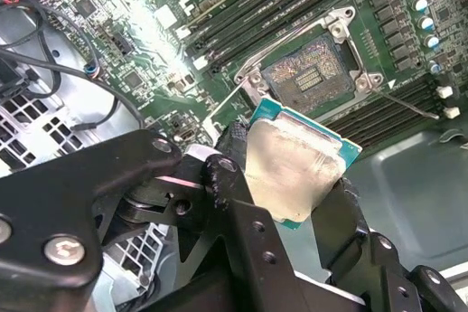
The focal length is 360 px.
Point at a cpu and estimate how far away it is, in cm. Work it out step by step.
Position in the image: (292, 169)
Endpoints: (246, 144), (329, 189)
Size in pixels = sqrt((329 - 246)^2 + (189 - 144)^2) = 94 px
True size: about 3.8 cm
Depth = focal length * true size / size in pixels = 360 * 3.8 / 94 = 14.6 cm
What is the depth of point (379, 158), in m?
0.319
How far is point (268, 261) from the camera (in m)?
0.081
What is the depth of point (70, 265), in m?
0.060
